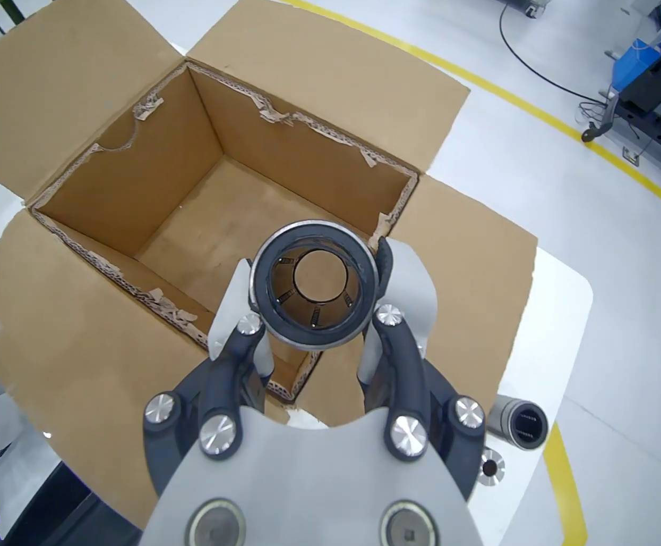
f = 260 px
depth reading for the hollow metal cylinder at <317, 325>	10cm.
the hollow metal cylinder at <317, 325> / the point at <57, 97> distance	33cm.
more distant: the point at <207, 237> or the point at <57, 97>	The point at <207, 237>.
measured depth of the box at <127, 165>	27cm.
nearest pick (the point at <339, 247>, the point at <147, 291>)	The point at <339, 247>.
